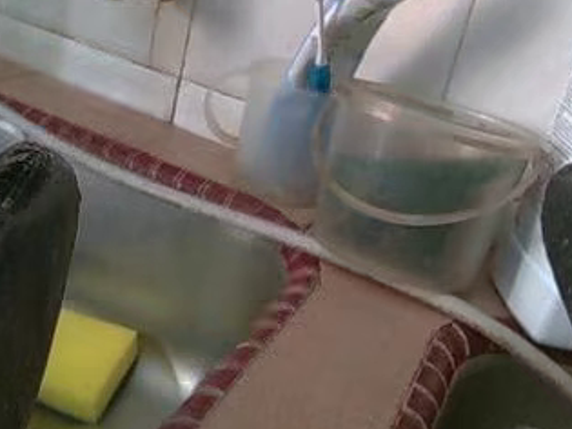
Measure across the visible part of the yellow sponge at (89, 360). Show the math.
Physical size ~ 6.6 cm
Opposite edges: (72, 415), (102, 322)
Size in the image = sqrt((102 - 72)**2 + (415 - 322)**2) = 98 px
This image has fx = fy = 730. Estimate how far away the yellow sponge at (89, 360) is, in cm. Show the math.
Distance = focal length * physical size / size in the image = 730 * 6.6 / 98 = 49.2 cm
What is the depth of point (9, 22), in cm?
61.2
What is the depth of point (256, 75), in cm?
46.4
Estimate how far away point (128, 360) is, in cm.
50.2
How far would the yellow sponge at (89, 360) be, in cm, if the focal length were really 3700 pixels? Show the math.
Distance = focal length * physical size / size in the image = 3700 * 6.6 / 98 = 249.2 cm
